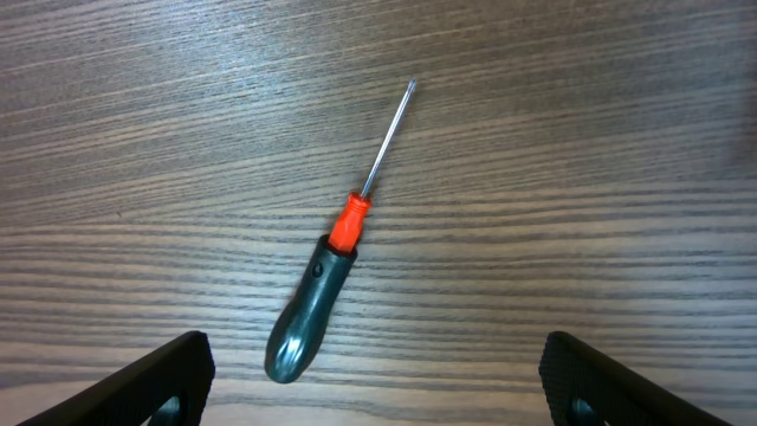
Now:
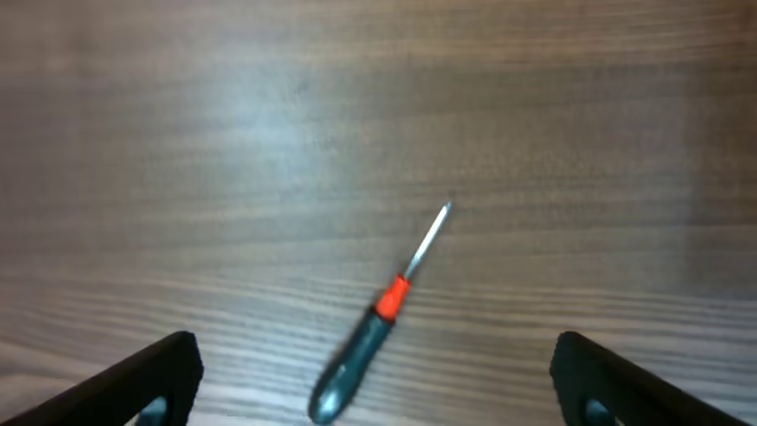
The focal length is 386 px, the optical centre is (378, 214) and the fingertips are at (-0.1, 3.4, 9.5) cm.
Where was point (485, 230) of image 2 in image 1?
[466, 118]
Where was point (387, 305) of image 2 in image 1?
[342, 236]
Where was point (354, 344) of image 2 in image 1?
[308, 288]
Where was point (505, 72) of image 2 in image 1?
out of view
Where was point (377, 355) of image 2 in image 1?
[341, 294]
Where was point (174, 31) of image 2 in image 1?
out of view
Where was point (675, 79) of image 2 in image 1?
out of view
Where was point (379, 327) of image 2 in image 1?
[335, 263]
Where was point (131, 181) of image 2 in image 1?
out of view
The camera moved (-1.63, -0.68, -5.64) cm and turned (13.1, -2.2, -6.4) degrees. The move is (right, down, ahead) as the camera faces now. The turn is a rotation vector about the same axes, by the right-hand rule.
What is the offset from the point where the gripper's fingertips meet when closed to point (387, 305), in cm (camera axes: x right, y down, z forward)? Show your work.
Same point in image 1: (342, 236)
Lens distortion: small
Corrected for the turn = (342, 236) rotated by (-13.1, 2.2, 6.4) degrees = (348, 323)
Shift in x = 348 − 387 = -39 px
Pixels from centre = 348 − 378 = -30 px
Depth = (focal length × move right − pixels from centre × move ahead) ÷ shift = (386 × (-1.63) − (-30) × (-5.64)) ÷ (-39) = (-629.18 − 169.2) ÷ (-39) = -798.38 ÷ (-39) = 20.5 cm
Right of the camera = (x − centre x) × depth ÷ focal length = (387 − 378) × 20.5 ÷ 386 = 0.5 cm
Down from the camera = (y − centre y) × depth ÷ focal length = (305 − 214) × 20.5 ÷ 386 = 4.8 cm
Offset = (right, down, depth) − fingertips = (0.5, 4.8, 20.5) − (-0.1, 3.4, 9.5) = (0.6, 1.4, 11.0) cm
Between the fingers? no
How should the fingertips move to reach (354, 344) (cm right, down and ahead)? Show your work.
Same point in image 1: (308, 288)
Lens distortion: small
Corrected for the turn = (308, 288) rotated by (-13.1, 2.2, 6.4) degrees = (305, 376)
Shift in x = 305 − 354 = -49 px
Pixels from centre = 305 − 378 = -73 px
Depth = (focal length × move right − pixels from centre × move ahead) ÷ shift = (386 × (-1.63) − (-73) × (-5.64)) ÷ (-49) = (-629.18 − 411.72) ÷ (-49) = -1040.9 ÷ (-49) = 21.2 cm
Right of the camera = (x − centre x) × depth ÷ focal length = (354 − 378) × 21.2 ÷ 386 = -1.3 cm
Down from the camera = (y − centre y) × depth ÷ focal length = (344 − 214) × 21.2 ÷ 386 = 7.1 cm
Offset = (right, down, depth) − fingertips = (-1.3, 7.1, 21.2) − (-0.1, 3.4, 9.5) = (-1.2, 3.7, 11.7) cm
Between the fingers? no
